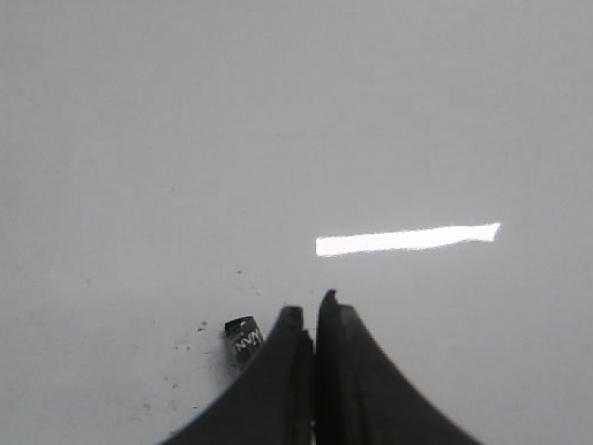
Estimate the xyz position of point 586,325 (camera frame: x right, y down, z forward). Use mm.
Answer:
(194, 69, 373)

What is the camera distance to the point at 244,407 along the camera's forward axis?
8.0cm

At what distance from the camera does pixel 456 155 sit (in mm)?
380

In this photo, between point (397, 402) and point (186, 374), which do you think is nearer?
point (397, 402)

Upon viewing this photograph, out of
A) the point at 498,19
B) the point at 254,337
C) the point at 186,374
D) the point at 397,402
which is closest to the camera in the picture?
the point at 397,402

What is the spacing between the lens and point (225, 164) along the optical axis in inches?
14.70

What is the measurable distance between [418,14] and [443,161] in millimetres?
104

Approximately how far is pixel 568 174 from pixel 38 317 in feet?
1.18

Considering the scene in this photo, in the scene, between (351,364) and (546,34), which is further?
(546,34)

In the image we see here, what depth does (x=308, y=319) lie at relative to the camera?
14.52 inches

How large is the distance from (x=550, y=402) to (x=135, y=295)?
0.913 feet

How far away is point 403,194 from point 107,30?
22.2 cm

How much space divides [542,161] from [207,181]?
228 mm

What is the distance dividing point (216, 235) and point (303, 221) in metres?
0.06

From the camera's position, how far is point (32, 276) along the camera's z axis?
1.196 ft

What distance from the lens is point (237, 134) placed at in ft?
1.23

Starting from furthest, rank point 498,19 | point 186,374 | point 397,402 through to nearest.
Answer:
1. point 498,19
2. point 186,374
3. point 397,402

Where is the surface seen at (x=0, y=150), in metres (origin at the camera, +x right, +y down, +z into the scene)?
(-0.187, -0.046, 0.369)

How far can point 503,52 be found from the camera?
1.270ft

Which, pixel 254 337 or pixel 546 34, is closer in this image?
pixel 254 337

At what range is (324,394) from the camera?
105mm

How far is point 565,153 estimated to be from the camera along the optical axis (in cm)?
38.3

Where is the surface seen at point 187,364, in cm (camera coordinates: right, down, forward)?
(-6.9, 9.0, 36.3)
